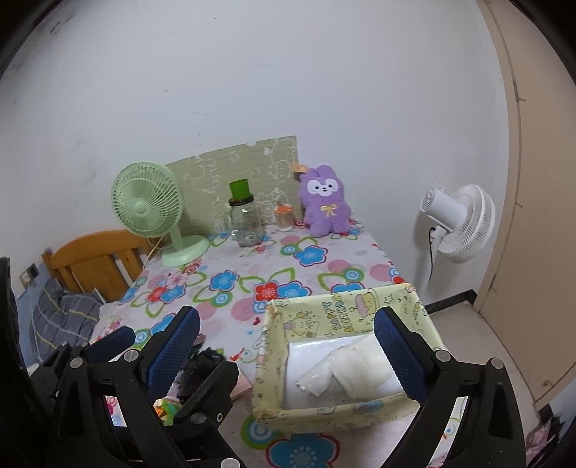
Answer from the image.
Input: Width of the purple plush bunny at (326, 203) greater than 20cm?
Output: No
Input: Which one is closer to the lens, the yellow cartoon-print box at (360, 313) or the white floor fan at (457, 223), in this image?
Output: That's the yellow cartoon-print box.
